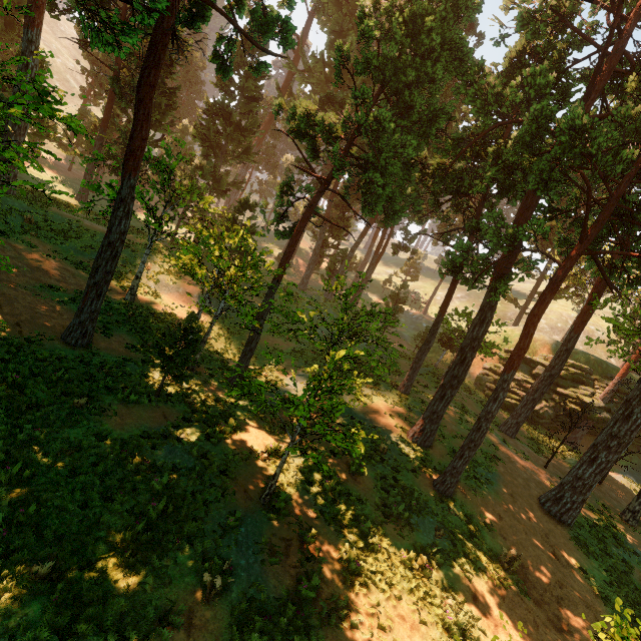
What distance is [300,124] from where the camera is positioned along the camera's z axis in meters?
16.0

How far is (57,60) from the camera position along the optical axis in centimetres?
7100

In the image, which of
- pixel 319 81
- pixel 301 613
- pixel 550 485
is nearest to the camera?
pixel 301 613

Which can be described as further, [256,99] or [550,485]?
[256,99]

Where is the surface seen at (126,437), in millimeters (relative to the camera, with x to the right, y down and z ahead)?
(-6127, 3689, 10133)

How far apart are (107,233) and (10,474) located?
8.76 m

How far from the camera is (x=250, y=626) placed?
654 centimetres

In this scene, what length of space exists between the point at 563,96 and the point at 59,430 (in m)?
28.0

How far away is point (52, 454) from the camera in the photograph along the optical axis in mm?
8453

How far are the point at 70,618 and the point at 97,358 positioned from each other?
962 centimetres

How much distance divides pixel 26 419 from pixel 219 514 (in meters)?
6.08

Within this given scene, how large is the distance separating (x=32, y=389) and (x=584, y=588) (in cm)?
2042

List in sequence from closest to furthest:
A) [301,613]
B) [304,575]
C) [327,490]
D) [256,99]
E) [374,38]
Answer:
[301,613] → [304,575] → [327,490] → [374,38] → [256,99]

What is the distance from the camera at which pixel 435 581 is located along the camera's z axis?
968 centimetres

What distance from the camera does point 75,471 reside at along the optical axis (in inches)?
331

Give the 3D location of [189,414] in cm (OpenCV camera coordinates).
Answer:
(-504, 361, 1235)

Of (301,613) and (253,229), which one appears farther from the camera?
(253,229)

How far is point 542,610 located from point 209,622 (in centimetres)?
1113

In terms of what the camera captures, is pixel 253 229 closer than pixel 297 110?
No

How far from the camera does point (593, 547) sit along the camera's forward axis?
47.9ft

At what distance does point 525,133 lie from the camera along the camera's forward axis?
41.1 ft

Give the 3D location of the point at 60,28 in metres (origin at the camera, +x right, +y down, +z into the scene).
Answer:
(-64.01, -71.91, 78.94)

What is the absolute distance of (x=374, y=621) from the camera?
788 centimetres
